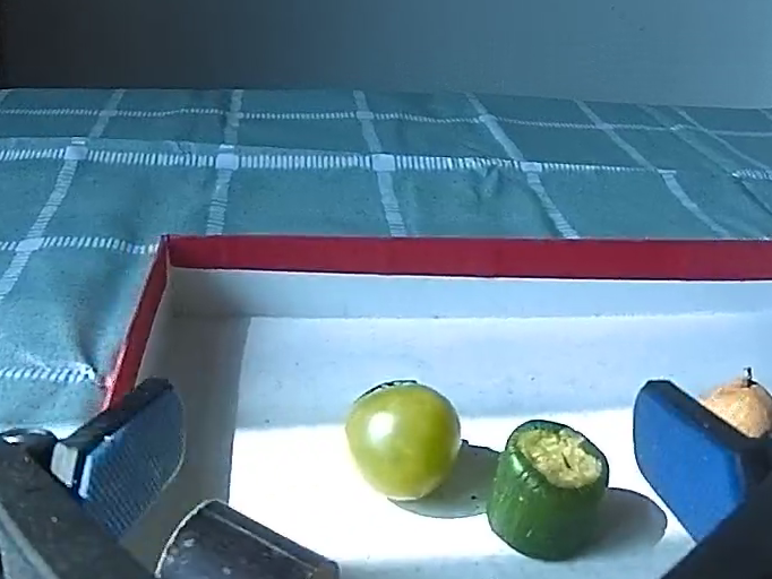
Kindly provide the distance between the red tray located at [490, 257] and the cut green stub located at [547, 489]. [inches] Roughly is fine. Write numbers in words.
five inches
Before I pick it up, is the green tomato wider than 0.8 inches? (yes/no)
yes
Quick one: the red tray or the green tomato, which is farther out from the camera?
the red tray
